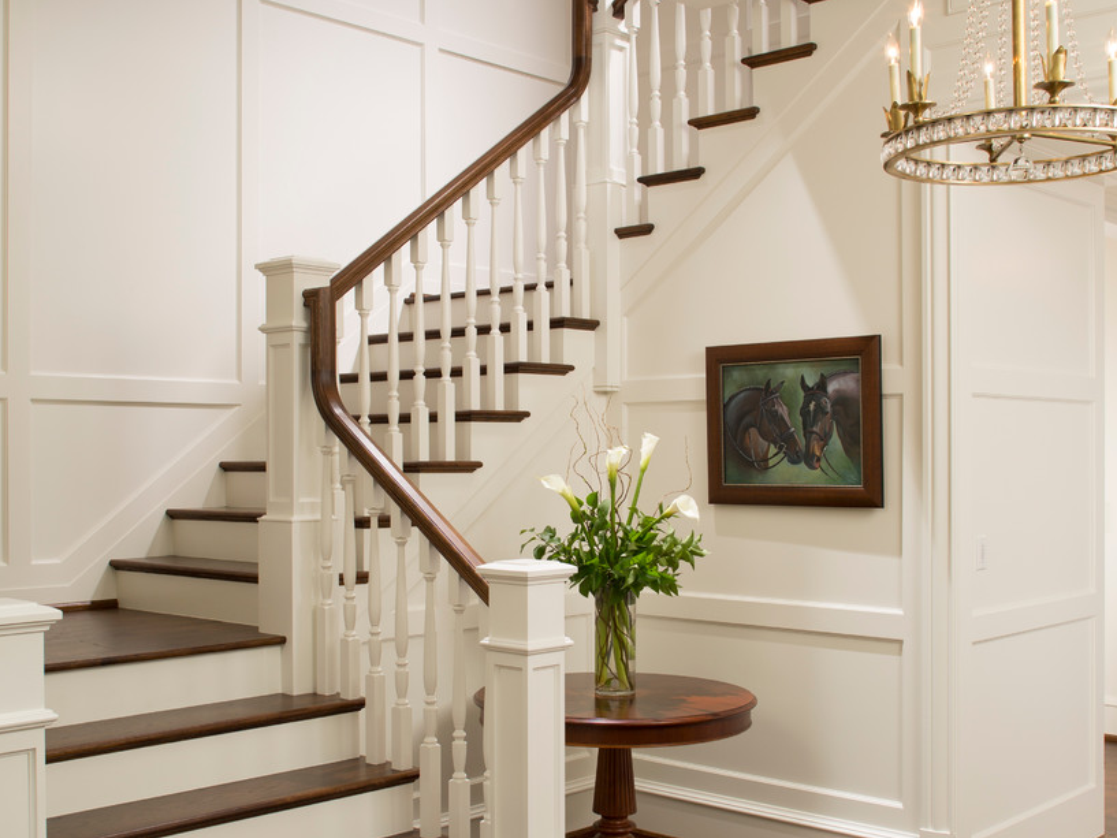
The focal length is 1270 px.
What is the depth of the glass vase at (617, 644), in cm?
378.9
